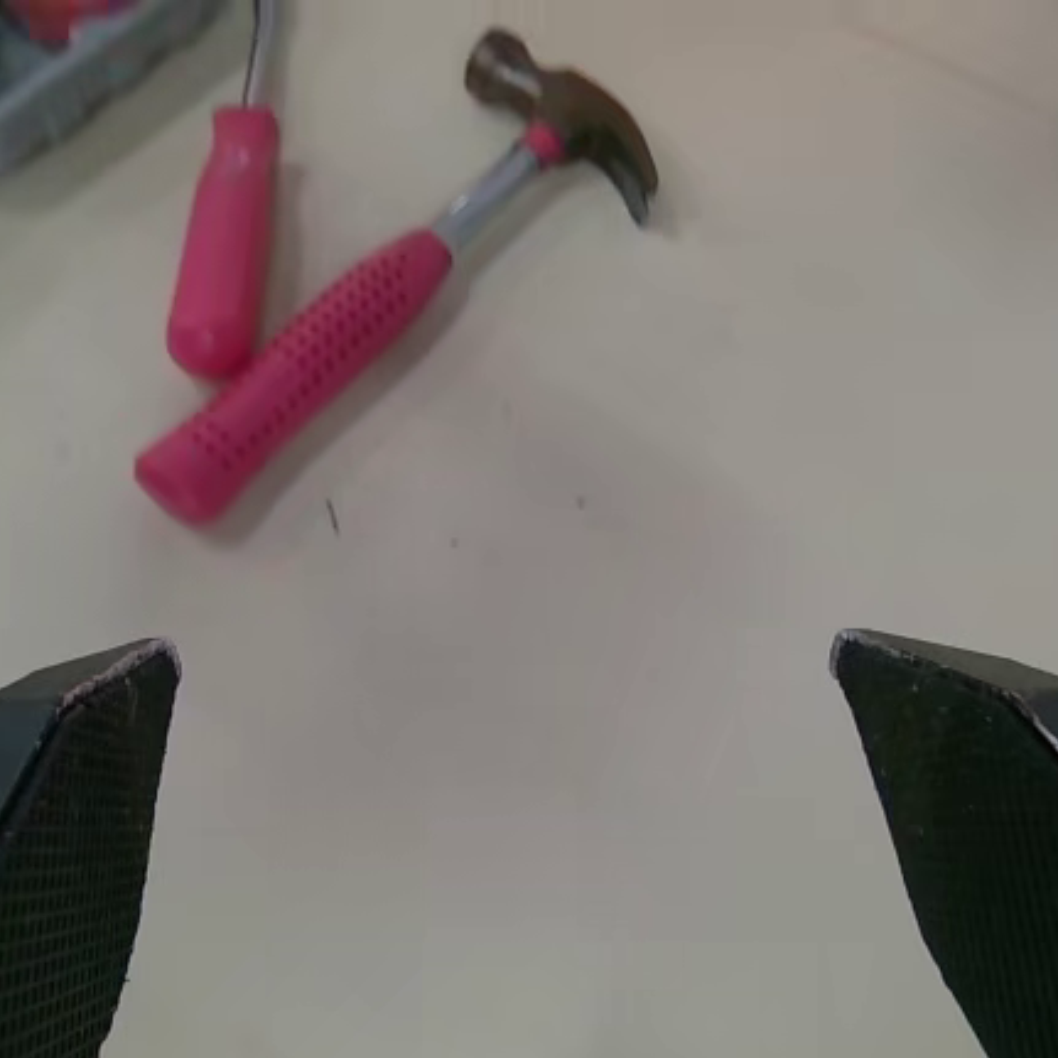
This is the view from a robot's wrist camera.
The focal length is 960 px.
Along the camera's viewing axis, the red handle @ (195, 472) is 21.8cm out.
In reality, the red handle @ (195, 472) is 1.9cm wide.
